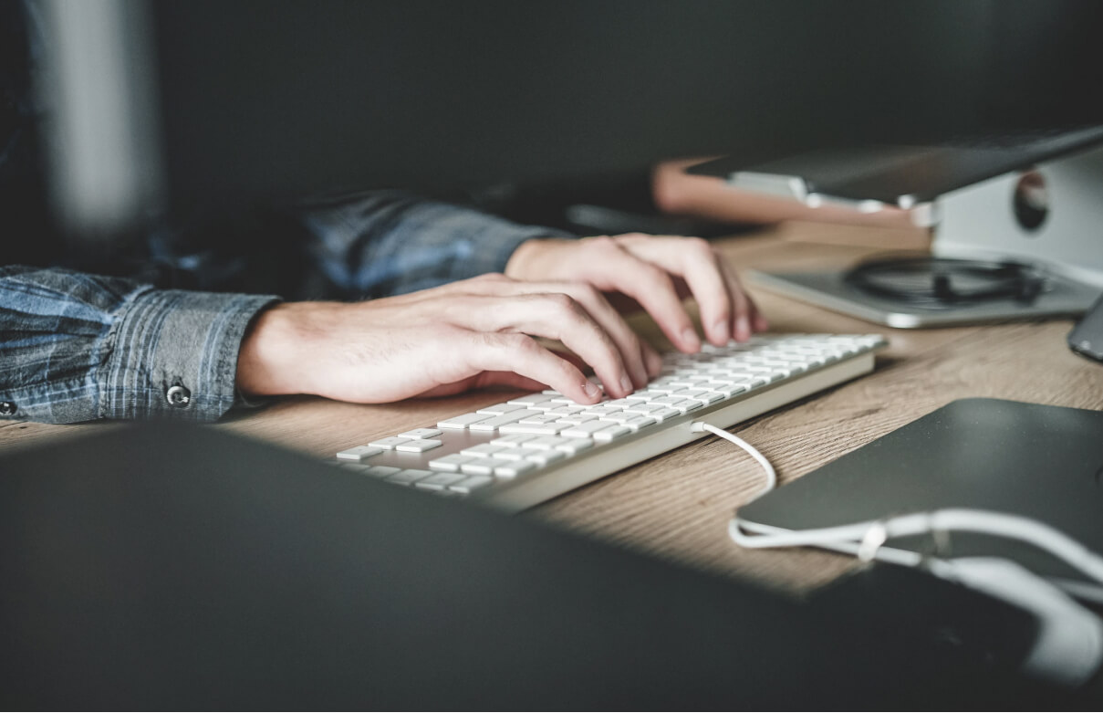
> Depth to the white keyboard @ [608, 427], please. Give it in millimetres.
606 millimetres
